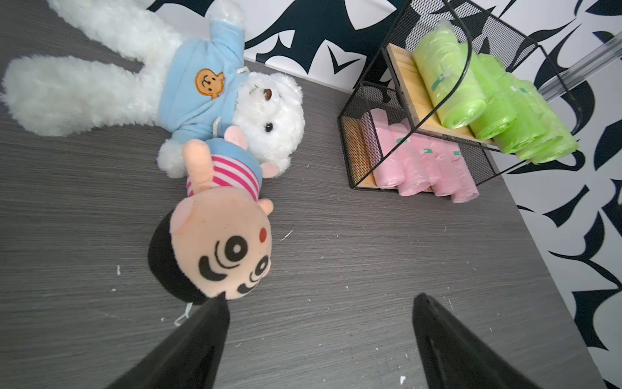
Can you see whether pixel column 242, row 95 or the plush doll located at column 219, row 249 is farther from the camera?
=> pixel column 242, row 95
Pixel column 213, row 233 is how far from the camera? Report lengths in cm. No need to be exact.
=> 18
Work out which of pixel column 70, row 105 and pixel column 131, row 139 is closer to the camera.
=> pixel column 70, row 105
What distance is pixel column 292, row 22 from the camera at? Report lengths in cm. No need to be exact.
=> 42
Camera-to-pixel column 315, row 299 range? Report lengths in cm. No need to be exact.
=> 29
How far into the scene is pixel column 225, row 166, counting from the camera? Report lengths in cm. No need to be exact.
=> 24
